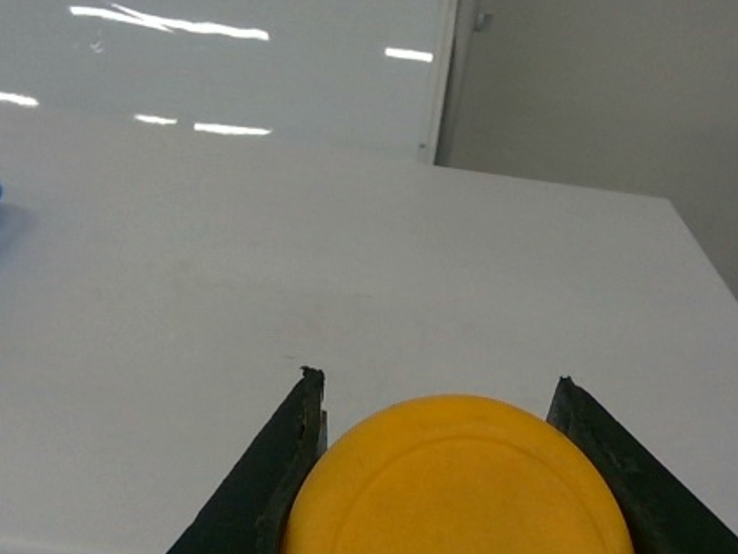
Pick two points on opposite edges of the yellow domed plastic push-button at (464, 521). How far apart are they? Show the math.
True size ≈ 3.5 cm
Endpoints: (288, 521), (623, 521)
Size in pixels = 623 - 288 = 335 px
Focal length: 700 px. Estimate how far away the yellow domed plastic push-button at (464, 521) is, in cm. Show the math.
Depth = focal length × true size / size in pixels = 700 × 3.5 / 335 = 7.3 cm
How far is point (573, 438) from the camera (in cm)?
8.6
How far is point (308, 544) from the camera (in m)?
0.070
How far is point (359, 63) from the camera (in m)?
0.737
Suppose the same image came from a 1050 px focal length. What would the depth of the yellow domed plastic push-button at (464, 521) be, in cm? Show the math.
Depth = focal length × true size / size in pixels = 1050 × 3.5 / 335 = 11.0 cm
